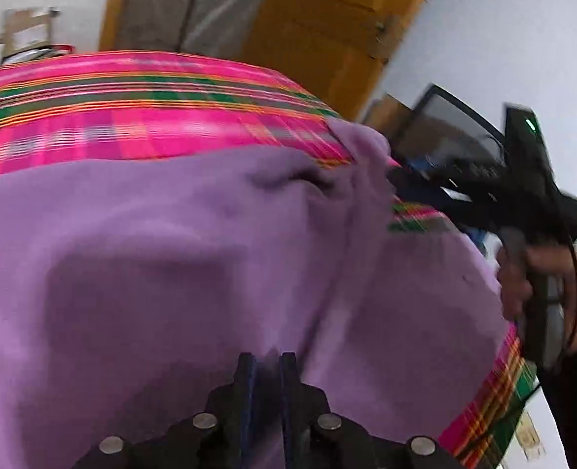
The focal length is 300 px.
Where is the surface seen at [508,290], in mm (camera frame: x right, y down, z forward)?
(191, 39, 208)

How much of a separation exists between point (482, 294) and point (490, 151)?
0.674 meters

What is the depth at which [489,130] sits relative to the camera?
705 millimetres

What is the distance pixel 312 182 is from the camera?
9.79 inches

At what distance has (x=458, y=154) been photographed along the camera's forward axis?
0.784m

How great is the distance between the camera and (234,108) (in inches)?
13.31

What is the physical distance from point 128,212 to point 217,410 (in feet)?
0.393

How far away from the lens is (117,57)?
1.251 feet

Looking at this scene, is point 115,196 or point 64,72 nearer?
point 115,196

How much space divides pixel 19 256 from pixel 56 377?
0.219 feet

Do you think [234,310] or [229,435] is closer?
[229,435]

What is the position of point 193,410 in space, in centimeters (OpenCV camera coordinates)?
(-3.8, 6.8, 10.0)

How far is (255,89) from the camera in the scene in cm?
43.5

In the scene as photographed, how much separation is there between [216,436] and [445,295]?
0.224 m

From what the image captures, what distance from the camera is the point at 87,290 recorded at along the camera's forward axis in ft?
0.368

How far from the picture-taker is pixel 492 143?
705mm

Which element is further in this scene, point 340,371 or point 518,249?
point 518,249

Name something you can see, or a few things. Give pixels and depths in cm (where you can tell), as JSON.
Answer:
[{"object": "pink plaid tablecloth", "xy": [125, 109], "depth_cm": 25.5}, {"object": "wooden door", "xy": [322, 10]}, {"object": "purple garment", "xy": [125, 257], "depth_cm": 13.0}]
